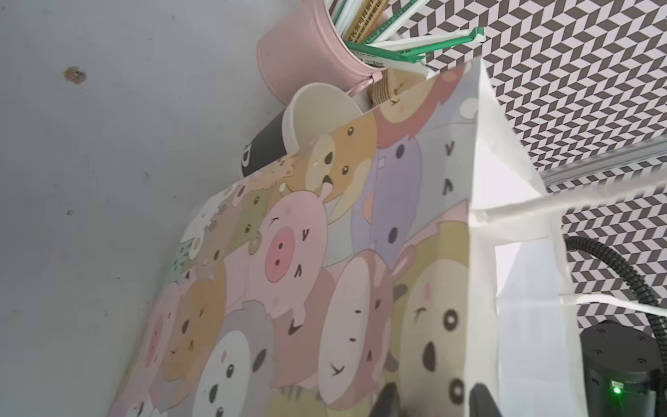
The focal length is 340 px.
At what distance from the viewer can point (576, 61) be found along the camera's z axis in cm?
55.4

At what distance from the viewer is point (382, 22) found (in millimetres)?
378

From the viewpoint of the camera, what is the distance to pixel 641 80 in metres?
0.537

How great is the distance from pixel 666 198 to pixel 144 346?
3.160 ft

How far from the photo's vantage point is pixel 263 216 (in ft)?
0.660

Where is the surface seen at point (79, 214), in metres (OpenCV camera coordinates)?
(-0.165, 0.005, 0.287)

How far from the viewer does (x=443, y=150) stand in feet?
0.356

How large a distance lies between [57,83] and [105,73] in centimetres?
2.9

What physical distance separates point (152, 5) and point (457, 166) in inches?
13.66

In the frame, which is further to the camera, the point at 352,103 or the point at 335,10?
the point at 335,10

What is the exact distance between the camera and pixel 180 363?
216 mm

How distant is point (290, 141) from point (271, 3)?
239 mm

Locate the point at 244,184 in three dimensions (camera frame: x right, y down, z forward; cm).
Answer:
(-5.3, -1.4, 24.1)

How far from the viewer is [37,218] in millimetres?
275

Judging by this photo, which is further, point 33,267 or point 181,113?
point 181,113

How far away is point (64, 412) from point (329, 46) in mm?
315

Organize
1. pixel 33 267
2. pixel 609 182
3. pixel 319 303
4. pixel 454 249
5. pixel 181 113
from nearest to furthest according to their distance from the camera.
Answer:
pixel 454 249
pixel 319 303
pixel 33 267
pixel 181 113
pixel 609 182

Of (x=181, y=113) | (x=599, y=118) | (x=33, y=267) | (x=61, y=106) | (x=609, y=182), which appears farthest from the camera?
(x=609, y=182)

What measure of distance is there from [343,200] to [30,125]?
0.798ft

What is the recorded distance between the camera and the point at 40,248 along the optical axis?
273 mm

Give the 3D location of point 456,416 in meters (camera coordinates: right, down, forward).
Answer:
(0.029, 0.046, 0.074)

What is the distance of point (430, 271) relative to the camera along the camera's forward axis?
95 millimetres

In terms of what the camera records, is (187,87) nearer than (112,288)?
No
